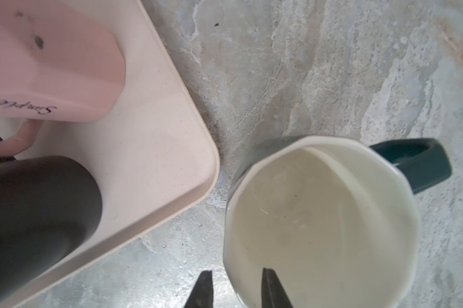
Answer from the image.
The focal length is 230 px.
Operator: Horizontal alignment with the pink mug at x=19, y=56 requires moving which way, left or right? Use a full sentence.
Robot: Measured against the claw, the pink mug at x=19, y=56 lies left.
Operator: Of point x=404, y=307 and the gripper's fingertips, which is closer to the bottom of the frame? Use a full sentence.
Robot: Point x=404, y=307 is closer to the bottom edge than the gripper's fingertips.
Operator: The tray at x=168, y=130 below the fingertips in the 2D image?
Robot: No.
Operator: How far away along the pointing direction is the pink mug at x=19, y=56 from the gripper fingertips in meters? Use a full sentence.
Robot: Measured along the approach axis, the fingertips are short of the pink mug at x=19, y=56 by 0.06 m.
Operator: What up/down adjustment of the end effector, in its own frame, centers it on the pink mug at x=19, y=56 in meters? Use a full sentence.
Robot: According to the wrist camera, the pink mug at x=19, y=56 sits relative to the claw's center line at 0.08 m up.
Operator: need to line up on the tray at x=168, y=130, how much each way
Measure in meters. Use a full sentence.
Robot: To face the tray at x=168, y=130 head-on, the hand should translate 0.07 m to the left and 0.01 m up.
